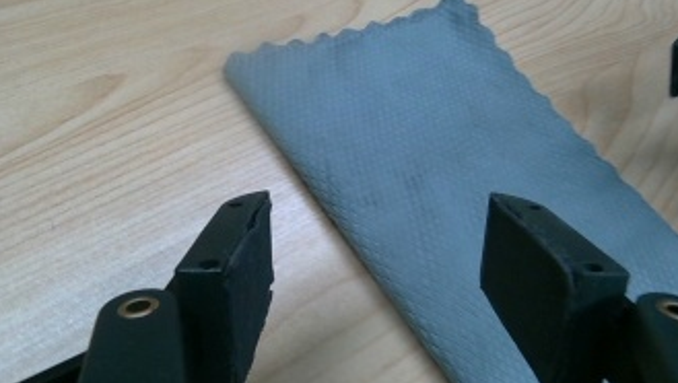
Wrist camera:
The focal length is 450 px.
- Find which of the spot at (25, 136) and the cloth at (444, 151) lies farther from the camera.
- Farther: the cloth at (444, 151)
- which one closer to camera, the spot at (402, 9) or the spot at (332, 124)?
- The spot at (332, 124) is closer.
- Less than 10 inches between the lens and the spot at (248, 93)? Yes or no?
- Yes
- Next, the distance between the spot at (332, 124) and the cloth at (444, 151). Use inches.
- I get 1.8 inches.
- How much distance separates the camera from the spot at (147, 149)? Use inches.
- 6.1 inches, roughly.
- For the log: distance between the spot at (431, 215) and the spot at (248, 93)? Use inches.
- They're about 3.3 inches apart.
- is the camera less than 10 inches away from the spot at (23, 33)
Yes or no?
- Yes
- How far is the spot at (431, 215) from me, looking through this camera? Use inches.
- The spot at (431, 215) sits about 6.5 inches away.
